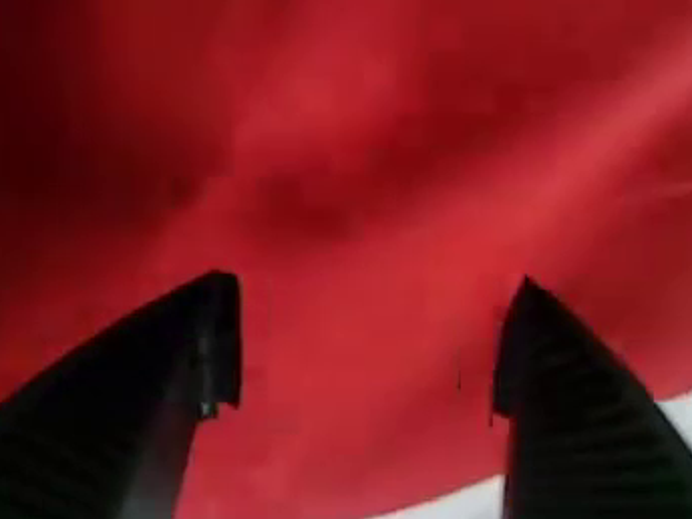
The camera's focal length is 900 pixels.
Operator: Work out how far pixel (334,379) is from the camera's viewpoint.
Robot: 19.6 cm
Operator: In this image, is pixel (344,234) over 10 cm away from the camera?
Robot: yes
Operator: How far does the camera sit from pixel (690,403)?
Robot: 21.2 cm
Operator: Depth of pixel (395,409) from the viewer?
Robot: 20.2 cm
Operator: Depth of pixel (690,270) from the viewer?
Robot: 20.1 cm
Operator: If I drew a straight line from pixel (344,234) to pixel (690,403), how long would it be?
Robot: 9.1 cm
